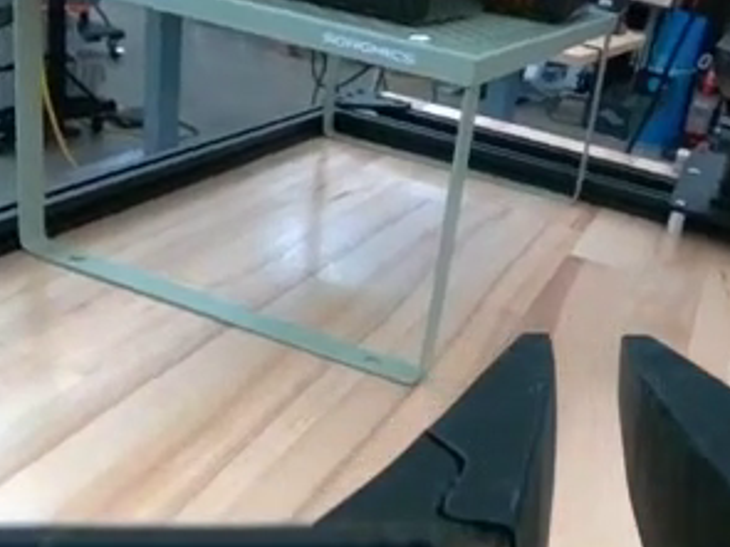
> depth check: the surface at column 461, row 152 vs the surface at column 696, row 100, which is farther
The surface at column 696, row 100
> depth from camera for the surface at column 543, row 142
69.5 centimetres
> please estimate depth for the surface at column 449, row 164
67.8 centimetres
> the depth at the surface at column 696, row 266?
53.6 centimetres
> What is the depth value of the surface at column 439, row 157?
68.2 centimetres
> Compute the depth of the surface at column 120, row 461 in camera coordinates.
31.3 centimetres
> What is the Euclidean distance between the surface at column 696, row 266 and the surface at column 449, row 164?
23.2 centimetres
